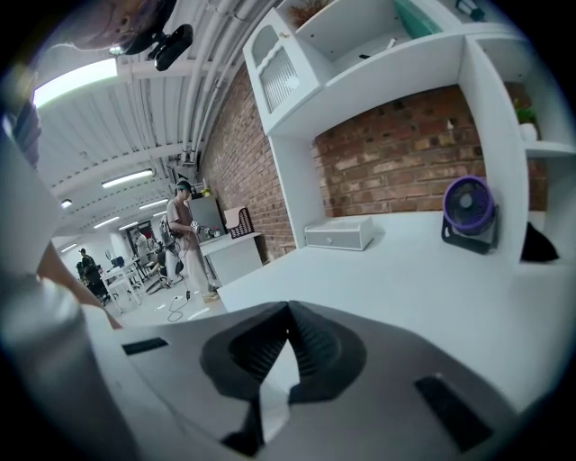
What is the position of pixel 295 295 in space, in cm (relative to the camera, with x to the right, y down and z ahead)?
(1.6, 15.1, 30.1)

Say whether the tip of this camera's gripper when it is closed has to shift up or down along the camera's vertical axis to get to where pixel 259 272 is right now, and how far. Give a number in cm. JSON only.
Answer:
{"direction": "down", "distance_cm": 9.1}

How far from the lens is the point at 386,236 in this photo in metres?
0.454

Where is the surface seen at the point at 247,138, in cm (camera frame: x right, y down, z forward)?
(-39.7, -88.6, 111.2)

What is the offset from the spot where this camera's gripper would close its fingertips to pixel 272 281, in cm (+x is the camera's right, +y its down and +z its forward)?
(-4.2, 9.5, 28.1)

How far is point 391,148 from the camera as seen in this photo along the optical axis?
423 mm

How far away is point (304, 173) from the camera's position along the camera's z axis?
60.5 cm

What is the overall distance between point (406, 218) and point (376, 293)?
1.191ft

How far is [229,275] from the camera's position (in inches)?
47.70

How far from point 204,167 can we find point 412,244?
11.372 ft

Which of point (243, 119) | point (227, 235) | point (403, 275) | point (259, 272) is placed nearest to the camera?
point (403, 275)

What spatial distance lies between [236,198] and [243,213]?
13.33 inches

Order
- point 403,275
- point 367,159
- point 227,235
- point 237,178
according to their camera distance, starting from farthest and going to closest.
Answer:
point 227,235 > point 237,178 > point 367,159 > point 403,275

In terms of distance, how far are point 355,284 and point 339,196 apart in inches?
20.50

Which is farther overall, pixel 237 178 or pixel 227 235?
pixel 227 235

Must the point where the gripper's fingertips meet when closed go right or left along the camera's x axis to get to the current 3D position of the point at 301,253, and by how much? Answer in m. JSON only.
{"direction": "right", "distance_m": 0.056}

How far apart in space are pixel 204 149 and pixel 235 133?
1.609m

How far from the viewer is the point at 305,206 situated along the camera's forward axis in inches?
23.81

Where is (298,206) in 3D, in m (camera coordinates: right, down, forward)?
(0.041, -0.107, 0.579)

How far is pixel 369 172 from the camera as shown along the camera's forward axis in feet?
1.739

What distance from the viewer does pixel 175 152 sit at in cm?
207.2

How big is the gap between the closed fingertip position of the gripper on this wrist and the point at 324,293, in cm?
21.4

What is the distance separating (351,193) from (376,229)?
222 millimetres

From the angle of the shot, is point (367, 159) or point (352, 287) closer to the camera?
point (352, 287)

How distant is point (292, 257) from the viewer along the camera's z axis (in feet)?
1.693

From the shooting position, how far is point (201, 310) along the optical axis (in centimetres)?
139.8

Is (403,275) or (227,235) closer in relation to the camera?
(403,275)
